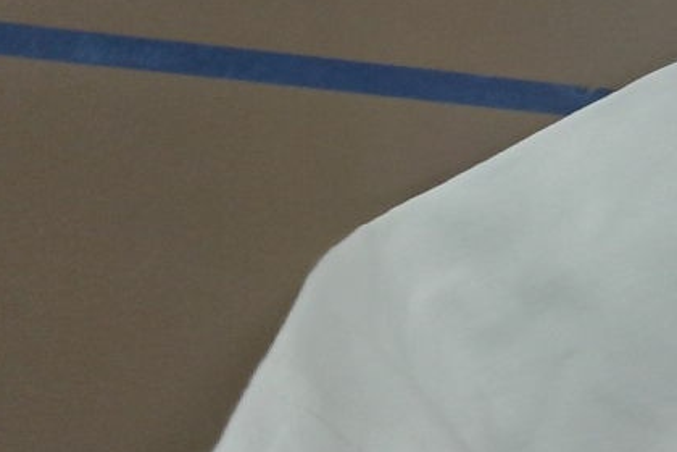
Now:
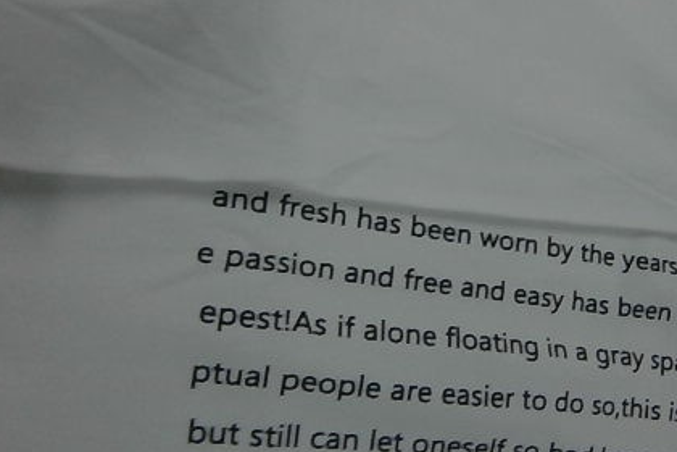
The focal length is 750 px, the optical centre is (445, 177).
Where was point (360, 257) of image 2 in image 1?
out of view
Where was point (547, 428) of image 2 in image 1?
out of view
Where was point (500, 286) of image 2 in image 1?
out of view
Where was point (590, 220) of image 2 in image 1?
out of view
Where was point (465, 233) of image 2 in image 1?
out of view
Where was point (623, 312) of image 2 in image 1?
out of view
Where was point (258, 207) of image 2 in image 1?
out of view
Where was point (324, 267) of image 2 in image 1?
out of view
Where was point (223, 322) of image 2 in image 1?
out of view
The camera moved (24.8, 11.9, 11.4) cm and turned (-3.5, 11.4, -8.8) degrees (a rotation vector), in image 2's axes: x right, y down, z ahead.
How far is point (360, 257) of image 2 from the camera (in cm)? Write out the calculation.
Same point in image 1: out of view, so can't triangulate
Depth by eye ≈ 30.4 cm
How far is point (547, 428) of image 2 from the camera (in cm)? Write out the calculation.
Same point in image 1: out of view, so can't triangulate
Depth by eye ≈ 32.1 cm
